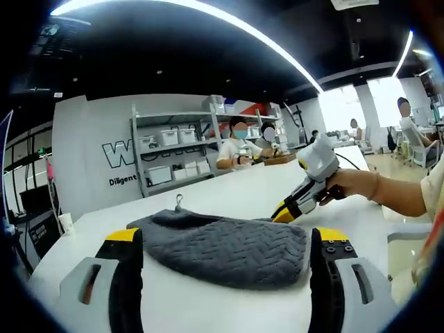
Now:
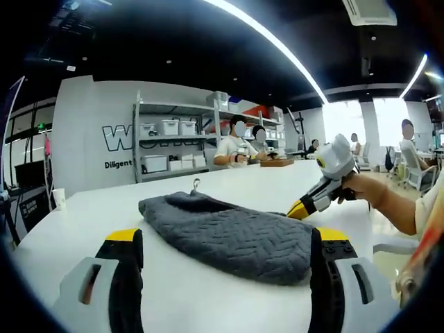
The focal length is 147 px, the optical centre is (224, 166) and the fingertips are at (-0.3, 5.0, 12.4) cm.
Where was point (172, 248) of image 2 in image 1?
[166, 268]
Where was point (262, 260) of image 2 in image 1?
[253, 270]
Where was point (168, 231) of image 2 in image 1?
[159, 252]
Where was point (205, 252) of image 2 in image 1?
[197, 268]
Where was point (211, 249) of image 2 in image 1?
[202, 265]
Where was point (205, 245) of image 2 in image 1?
[196, 262]
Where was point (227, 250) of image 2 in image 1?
[218, 264]
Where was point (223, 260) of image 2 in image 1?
[215, 275]
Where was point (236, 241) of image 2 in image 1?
[225, 254]
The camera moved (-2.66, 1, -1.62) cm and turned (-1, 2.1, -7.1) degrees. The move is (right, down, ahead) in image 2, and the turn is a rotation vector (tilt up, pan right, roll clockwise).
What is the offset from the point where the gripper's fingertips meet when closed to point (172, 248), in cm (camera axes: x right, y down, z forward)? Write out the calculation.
Match in image 1: (166, 268)
Lens distortion: too large to triangulate
Depth by eye ~ 20.7 cm
Right of the camera ~ -8.8 cm
Down from the camera ~ 13.7 cm
Offset = (right, down, depth) - fingertips = (-8.8, 13.7, 20.7) - (-0.3, 5.0, 12.4) = (-8.5, 8.7, 8.3) cm
Between the fingers? no
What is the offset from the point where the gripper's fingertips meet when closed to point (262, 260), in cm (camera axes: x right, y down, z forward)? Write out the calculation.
Match in image 1: (253, 270)
Lens distortion: too large to triangulate
Depth by eye ~ 13.9 cm
Right of the camera ~ 4.3 cm
Down from the camera ~ 10.8 cm
Offset = (right, down, depth) - fingertips = (4.3, 10.8, 13.9) - (-0.3, 5.0, 12.4) = (4.6, 5.8, 1.5) cm
Between the fingers? no
